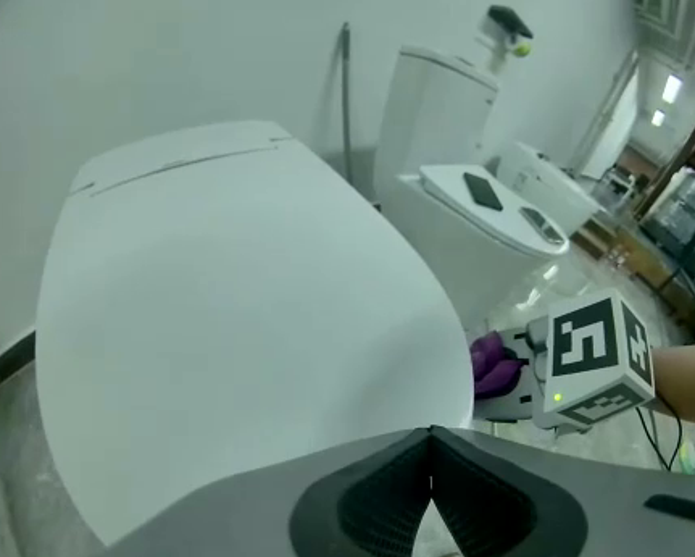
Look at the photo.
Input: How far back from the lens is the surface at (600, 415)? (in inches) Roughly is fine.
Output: 4 inches
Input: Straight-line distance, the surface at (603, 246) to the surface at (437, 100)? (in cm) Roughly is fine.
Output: 207 centimetres
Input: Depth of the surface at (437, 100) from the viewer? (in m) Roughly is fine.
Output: 0.54 metres
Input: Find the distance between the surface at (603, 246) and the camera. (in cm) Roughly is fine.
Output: 134 centimetres
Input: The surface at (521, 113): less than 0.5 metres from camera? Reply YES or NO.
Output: NO
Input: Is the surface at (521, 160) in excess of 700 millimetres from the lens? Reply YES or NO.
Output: YES
